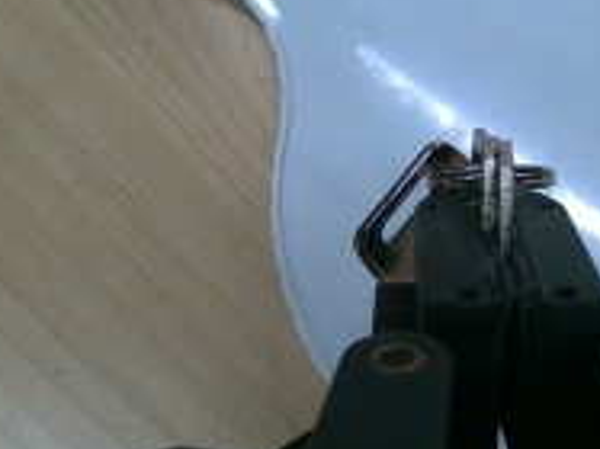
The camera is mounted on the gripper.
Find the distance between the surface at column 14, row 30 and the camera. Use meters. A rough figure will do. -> About 0.24 m from the camera.
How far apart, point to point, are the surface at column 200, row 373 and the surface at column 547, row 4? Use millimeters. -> I'd say 139 mm.
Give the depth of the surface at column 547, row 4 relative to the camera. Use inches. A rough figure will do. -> The surface at column 547, row 4 sits about 7 in away.
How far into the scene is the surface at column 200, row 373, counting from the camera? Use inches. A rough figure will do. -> It's 8 in away.
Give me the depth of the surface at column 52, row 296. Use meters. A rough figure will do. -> About 0.22 m.
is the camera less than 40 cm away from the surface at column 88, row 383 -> yes
